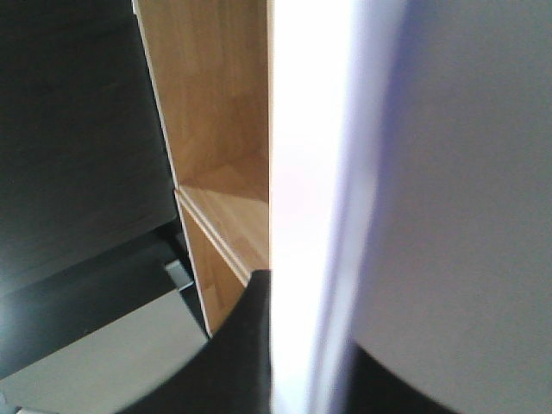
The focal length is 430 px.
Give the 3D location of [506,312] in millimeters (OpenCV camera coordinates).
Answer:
(95, 50, 178)

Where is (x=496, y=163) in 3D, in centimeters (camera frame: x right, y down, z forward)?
(7.8, -1.0, 15.3)

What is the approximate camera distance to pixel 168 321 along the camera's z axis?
1608mm

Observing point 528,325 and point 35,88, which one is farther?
point 35,88

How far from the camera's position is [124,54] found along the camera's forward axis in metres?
1.083

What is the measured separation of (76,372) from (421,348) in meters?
1.669

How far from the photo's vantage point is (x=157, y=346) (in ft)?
5.119

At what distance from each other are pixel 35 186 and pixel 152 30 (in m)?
0.860

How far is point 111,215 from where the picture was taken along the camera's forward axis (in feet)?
4.315

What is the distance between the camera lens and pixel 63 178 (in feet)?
3.868

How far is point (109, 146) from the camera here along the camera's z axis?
119.2 centimetres

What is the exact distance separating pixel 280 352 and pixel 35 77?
111.2cm

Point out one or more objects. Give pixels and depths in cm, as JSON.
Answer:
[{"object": "paper", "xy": [310, 172], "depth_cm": 6.3}]

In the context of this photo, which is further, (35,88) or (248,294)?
(35,88)

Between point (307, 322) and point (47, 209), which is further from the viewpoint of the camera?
point (47, 209)

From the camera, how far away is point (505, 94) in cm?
14.4

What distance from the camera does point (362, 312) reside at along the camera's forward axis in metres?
0.175

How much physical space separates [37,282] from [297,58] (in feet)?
5.332
